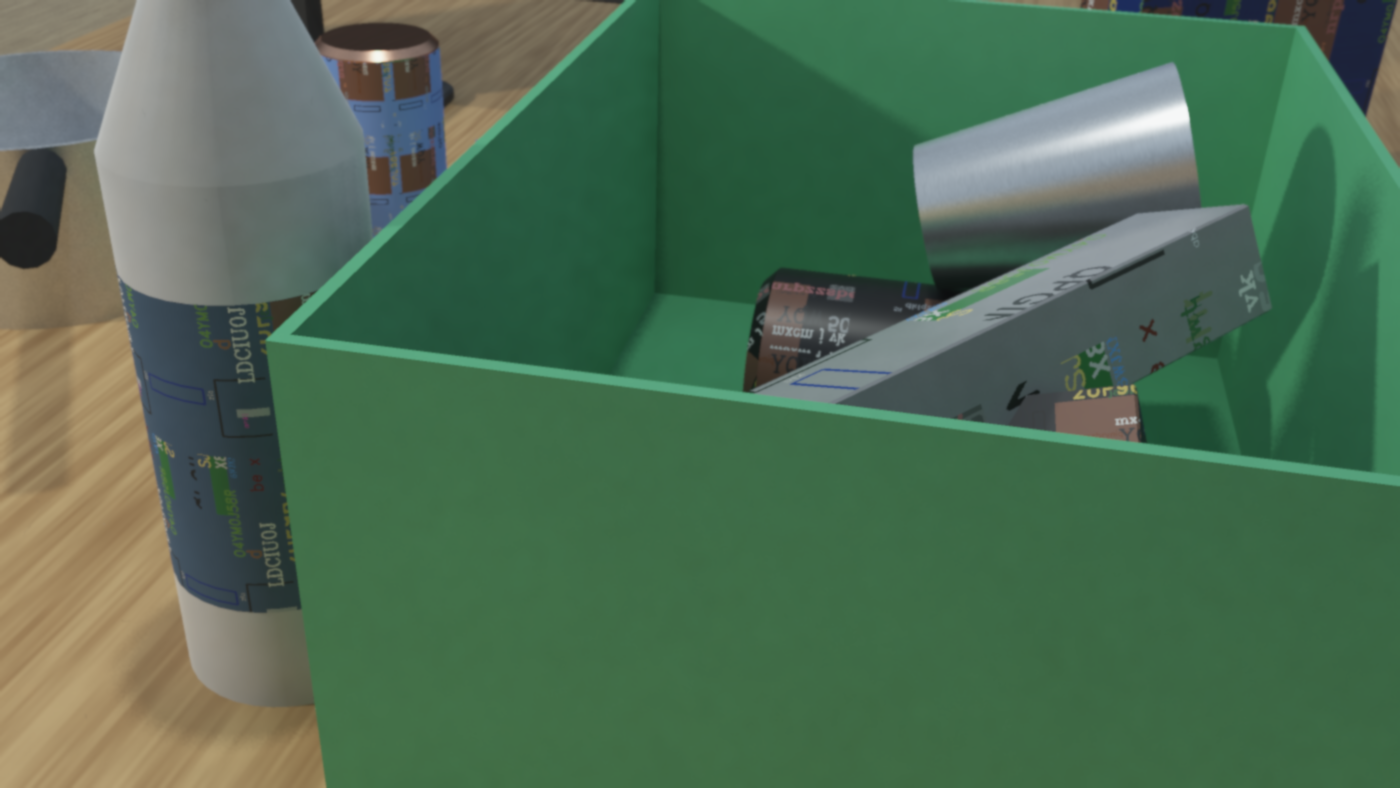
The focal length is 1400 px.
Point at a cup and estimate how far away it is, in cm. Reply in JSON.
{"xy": [1053, 176], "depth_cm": 52.0}
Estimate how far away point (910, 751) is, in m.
0.355
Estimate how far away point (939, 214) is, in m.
0.537
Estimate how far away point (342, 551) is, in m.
0.362
